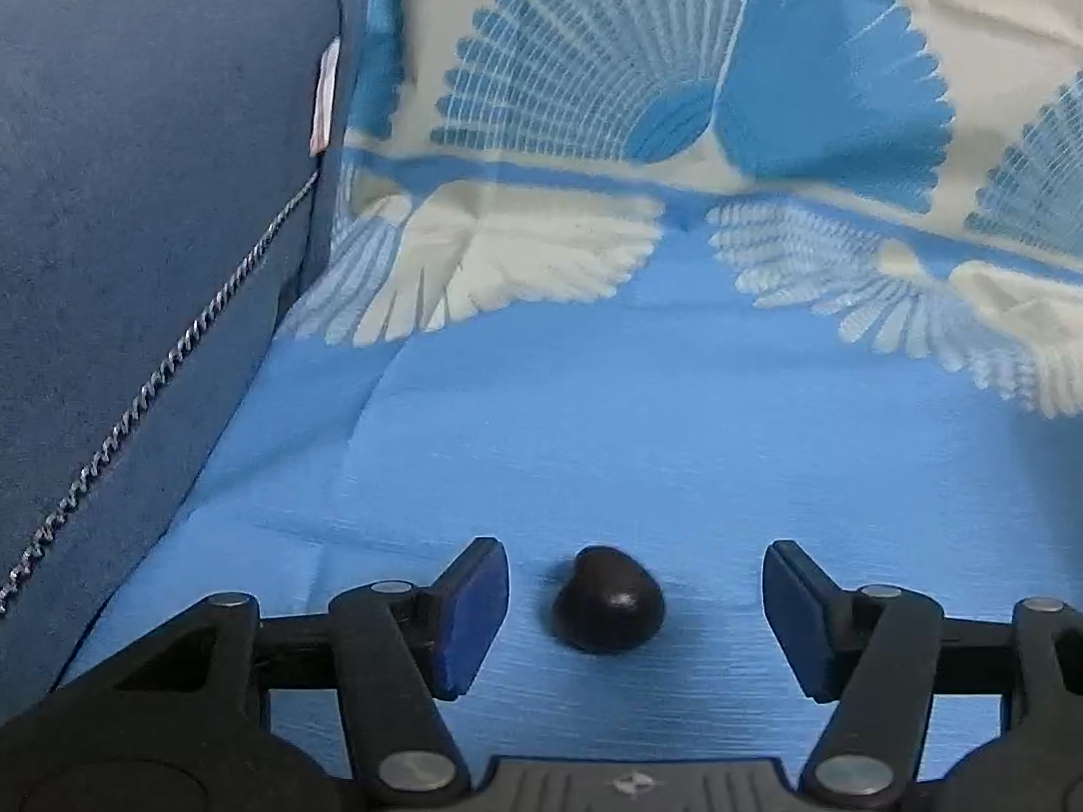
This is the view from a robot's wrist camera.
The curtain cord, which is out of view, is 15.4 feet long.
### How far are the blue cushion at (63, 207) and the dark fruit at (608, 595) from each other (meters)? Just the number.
0.174

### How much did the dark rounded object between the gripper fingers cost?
The photo doesn't show what it cost, so I can't tell.

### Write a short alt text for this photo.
A robot gripper with open fingers reaches toward a small, dark, rounded object on blue patterned fabric.

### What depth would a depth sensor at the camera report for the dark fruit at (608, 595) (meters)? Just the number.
0.183

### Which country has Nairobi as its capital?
Nairobi is the capital of Kenya.

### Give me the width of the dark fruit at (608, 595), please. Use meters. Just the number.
0.028

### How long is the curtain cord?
15.4 feet

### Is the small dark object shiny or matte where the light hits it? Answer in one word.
Shiny

